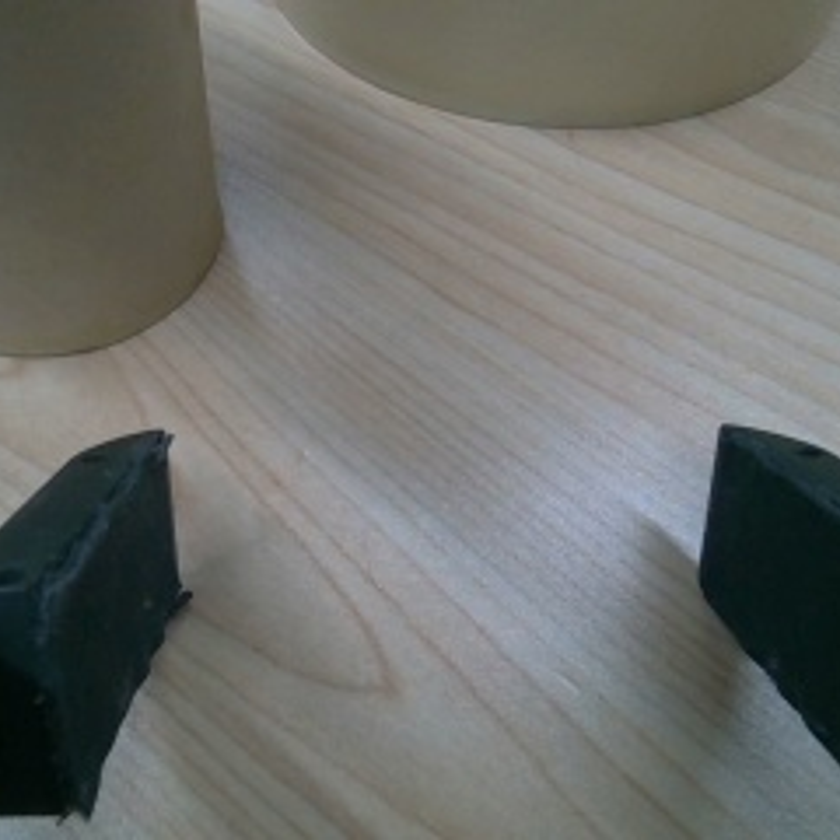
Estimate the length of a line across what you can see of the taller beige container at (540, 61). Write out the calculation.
Real size ≈ 9.0 cm
Edges: (344, 63), (796, 63)
Size in the image = 796 − 344 = 452 px
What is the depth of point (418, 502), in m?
0.110
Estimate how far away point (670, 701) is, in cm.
9.6
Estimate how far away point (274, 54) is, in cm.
16.0
